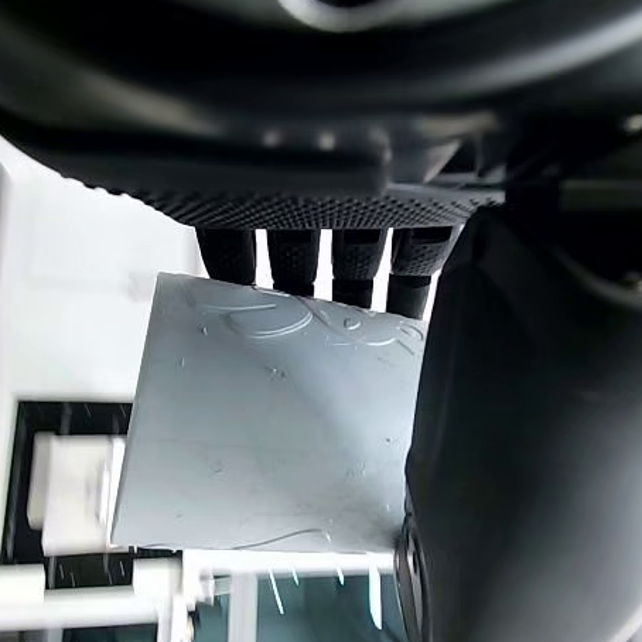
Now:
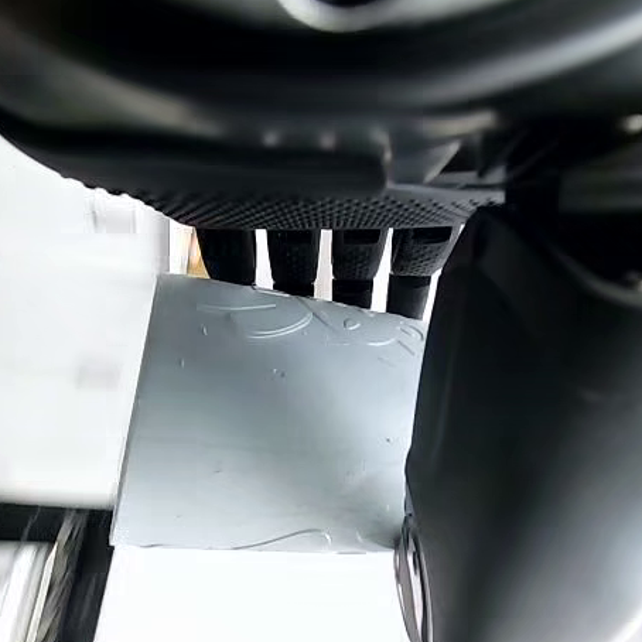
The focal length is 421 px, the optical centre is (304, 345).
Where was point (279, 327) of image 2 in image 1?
moved
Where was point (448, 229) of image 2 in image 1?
on the gripper
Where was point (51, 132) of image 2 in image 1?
on the gripper
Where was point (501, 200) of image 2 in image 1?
on the gripper
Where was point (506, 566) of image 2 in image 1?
on the gripper
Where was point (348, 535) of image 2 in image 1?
moved
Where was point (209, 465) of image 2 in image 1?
moved
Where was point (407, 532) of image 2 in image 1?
on the gripper
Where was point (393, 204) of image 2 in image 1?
on the gripper
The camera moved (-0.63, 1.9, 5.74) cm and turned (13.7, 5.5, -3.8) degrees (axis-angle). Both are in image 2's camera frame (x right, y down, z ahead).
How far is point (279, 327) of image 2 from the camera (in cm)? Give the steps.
Match in image 1: it moved, so can't triangulate
Estimated depth: about 10.7 cm
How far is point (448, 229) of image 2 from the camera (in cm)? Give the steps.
Match in image 1: it moves with the camera, so can't triangulate
Estimated depth: about 10.2 cm
